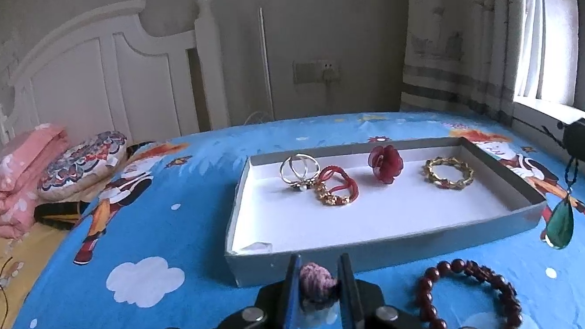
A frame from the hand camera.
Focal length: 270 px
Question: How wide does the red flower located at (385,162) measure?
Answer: ~37 millimetres

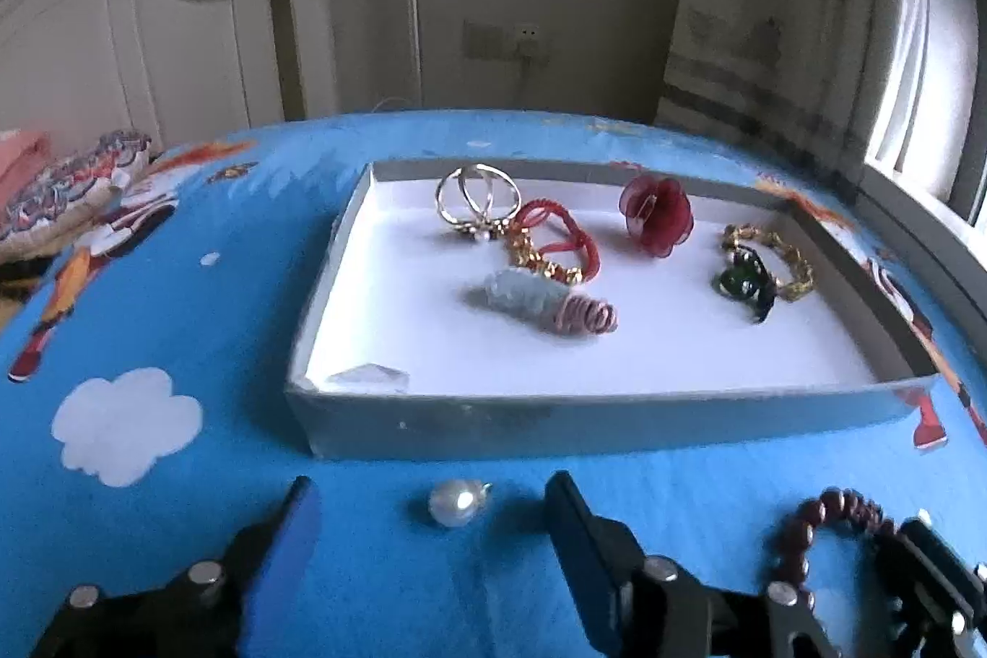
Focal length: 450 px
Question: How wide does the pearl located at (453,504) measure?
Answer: ~17 millimetres

